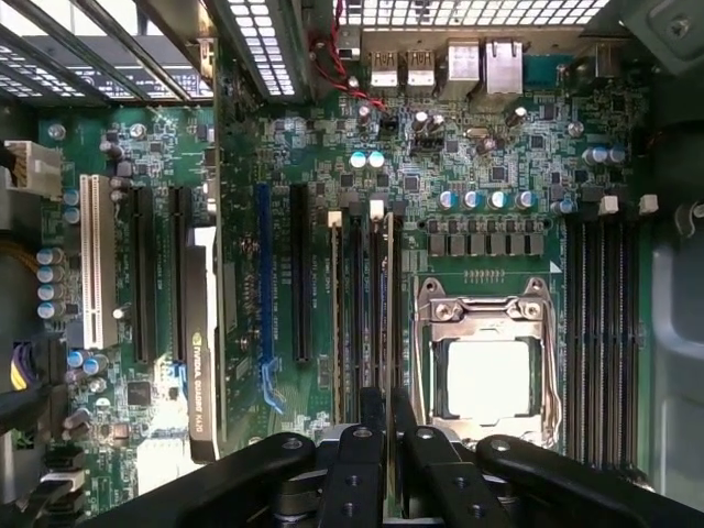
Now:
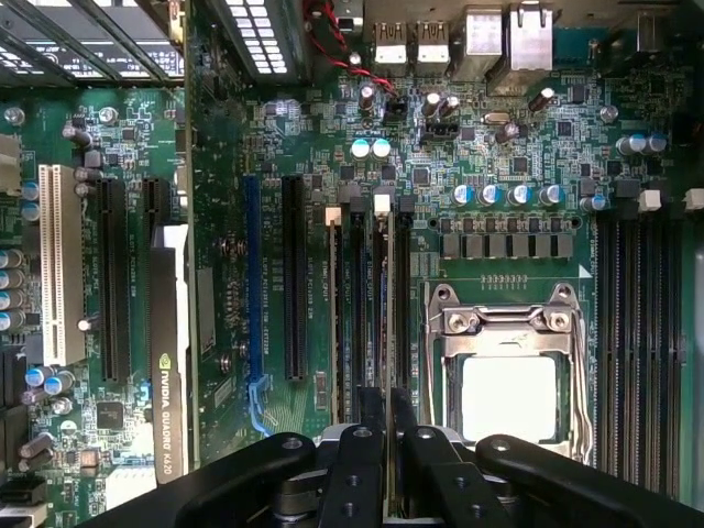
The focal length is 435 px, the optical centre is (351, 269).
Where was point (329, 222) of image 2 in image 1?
[331, 224]
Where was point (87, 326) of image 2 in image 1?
[121, 314]
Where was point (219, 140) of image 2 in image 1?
[239, 155]
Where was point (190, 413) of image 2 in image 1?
[218, 381]
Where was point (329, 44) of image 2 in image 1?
[331, 70]
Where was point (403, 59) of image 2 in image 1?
[394, 83]
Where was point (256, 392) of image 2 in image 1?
[268, 371]
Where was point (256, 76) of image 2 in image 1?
[268, 97]
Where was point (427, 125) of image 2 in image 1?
[416, 140]
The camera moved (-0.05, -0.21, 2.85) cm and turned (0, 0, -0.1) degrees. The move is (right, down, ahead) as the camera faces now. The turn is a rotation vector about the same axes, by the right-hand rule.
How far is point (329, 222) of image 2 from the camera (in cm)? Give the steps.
Match in image 1: (331, 224)
Lens distortion: small
Corrected for the turn = (331, 224) rotated by (0, 0, 0.1) degrees = (331, 224)
Disparity in x = 331 − 329 = 2 px, too small to triangulate
Depth by eye ≈ 17.7 cm
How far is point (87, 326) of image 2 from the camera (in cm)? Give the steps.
Match in image 1: (121, 314)
Lens distortion: small
Corrected for the turn = (121, 314) rotated by (0, 0, 0.1) degrees = (121, 314)
Disparity in x = 121 − 87 = 34 px
Pixels from centre = 121 − 351 = -230 px
Depth = (focal length × move right − pixels from centre × move ahead) ÷ disparity = (435 × (-0.05) − (-230) × 2.85) ÷ 34 = (-21.75 − (-655.5)) ÷ 34 = 633.75 ÷ 34 = 18.6 cm
